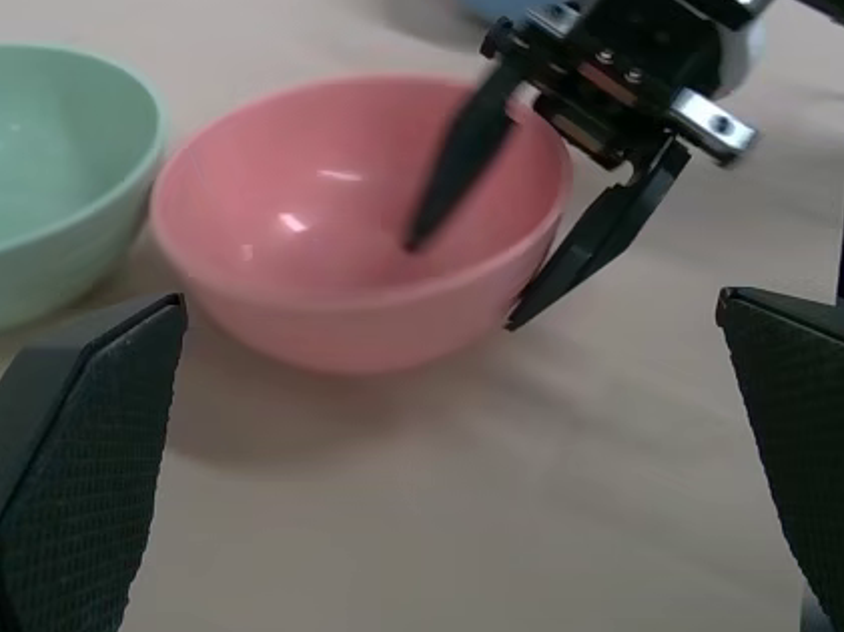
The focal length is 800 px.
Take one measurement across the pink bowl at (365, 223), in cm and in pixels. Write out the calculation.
Physical size ≈ 11.7 cm
Opposite edges: (153, 223), (556, 223)
Size in the image = 556 - 153 = 403 px
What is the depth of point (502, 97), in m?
0.236
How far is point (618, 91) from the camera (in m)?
0.220
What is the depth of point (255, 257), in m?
0.279
